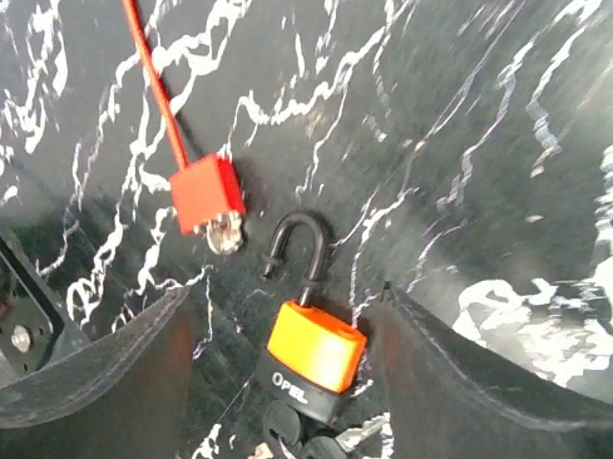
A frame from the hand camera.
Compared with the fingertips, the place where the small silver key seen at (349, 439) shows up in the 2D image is lower.
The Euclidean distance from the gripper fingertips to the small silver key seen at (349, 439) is 14.4 centimeters.
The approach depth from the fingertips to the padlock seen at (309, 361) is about 2.9 centimeters.
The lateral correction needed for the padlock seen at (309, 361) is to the right.
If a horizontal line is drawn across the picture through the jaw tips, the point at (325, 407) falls below it.
